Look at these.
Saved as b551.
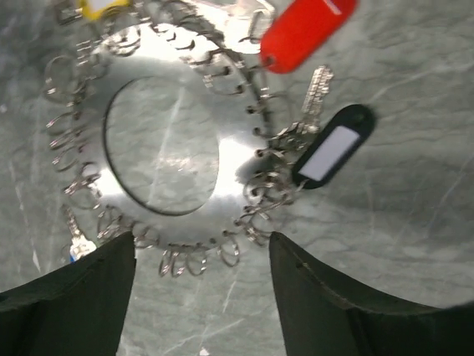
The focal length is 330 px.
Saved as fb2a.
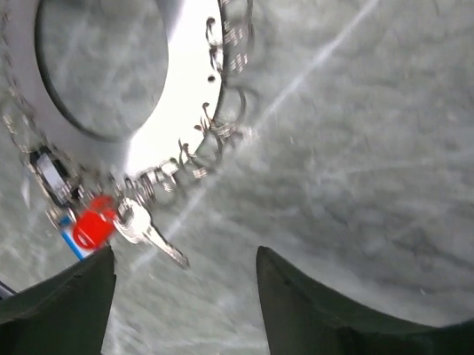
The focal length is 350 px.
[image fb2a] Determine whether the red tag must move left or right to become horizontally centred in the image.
right
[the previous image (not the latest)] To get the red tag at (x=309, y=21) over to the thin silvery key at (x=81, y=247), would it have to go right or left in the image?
left
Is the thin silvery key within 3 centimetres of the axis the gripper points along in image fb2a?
no
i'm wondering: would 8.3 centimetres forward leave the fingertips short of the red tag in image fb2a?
no
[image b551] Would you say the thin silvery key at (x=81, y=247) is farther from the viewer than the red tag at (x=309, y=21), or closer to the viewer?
farther
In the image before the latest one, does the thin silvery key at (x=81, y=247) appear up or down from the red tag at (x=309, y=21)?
down
